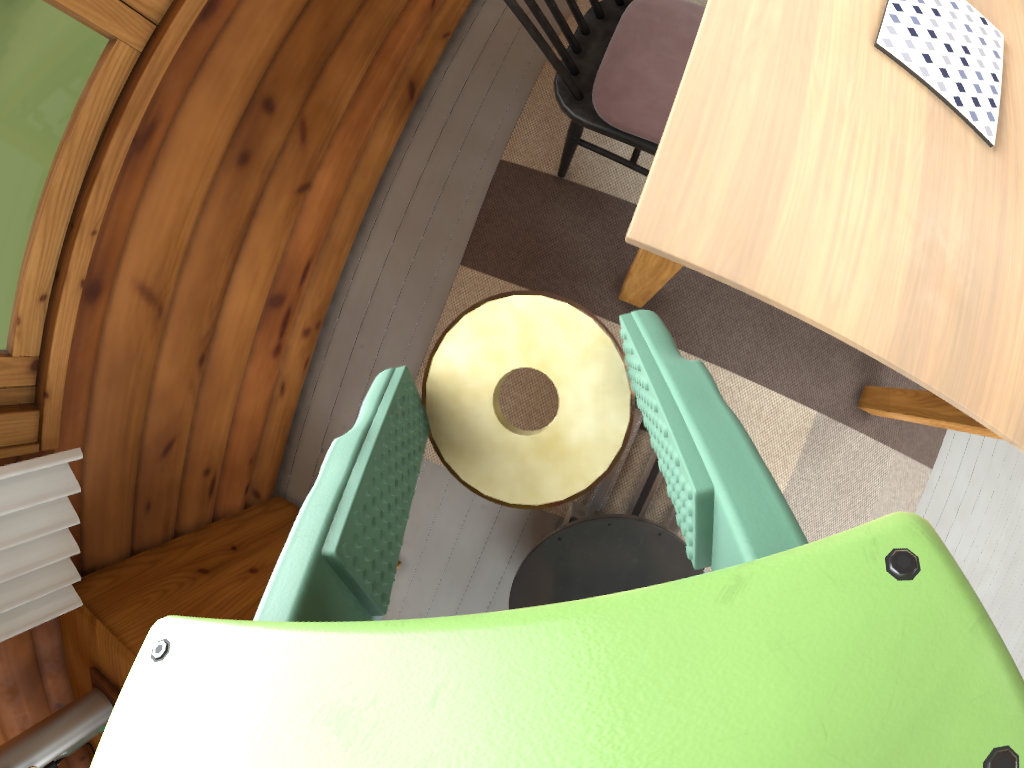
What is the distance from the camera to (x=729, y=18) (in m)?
0.492

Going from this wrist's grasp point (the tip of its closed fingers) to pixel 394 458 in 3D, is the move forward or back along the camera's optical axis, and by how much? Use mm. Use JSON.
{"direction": "back", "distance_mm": 32}

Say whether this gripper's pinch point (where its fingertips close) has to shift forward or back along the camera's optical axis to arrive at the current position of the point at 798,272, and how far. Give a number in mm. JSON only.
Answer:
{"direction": "forward", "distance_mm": 355}

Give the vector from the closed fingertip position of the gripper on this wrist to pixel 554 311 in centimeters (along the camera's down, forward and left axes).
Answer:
(-1.3, -1.0, -1.0)

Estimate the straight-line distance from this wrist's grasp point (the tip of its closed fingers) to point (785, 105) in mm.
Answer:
614

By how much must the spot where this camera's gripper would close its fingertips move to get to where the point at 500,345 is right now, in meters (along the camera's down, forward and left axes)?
(-0.004, -0.007, 0.006)

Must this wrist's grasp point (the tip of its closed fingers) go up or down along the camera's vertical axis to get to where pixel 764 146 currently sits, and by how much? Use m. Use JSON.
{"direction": "up", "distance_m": 0.293}

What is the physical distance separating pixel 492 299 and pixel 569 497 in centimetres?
6.4

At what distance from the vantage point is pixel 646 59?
76.4 centimetres

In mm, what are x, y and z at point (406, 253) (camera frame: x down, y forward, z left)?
(-384, 1357, 310)

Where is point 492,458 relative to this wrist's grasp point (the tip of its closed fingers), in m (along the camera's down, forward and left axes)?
(0.029, -0.005, 0.008)

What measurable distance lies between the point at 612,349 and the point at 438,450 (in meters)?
0.061

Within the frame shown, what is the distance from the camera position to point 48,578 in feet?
1.636

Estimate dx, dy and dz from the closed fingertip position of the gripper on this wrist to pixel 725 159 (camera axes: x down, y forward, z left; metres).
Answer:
(-0.269, 0.362, -0.260)

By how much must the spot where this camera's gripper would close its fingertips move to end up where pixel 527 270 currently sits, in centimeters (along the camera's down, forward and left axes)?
(-30.6, 115.7, -4.1)

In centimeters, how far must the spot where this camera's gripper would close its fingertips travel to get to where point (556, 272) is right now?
119.0

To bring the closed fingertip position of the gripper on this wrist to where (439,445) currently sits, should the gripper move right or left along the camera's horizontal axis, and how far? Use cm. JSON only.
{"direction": "left", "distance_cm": 2.4}

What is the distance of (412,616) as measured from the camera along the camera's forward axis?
140.2cm

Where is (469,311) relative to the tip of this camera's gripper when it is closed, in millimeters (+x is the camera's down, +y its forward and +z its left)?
(-15, -1, 15)

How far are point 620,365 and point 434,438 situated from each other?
5.9 cm
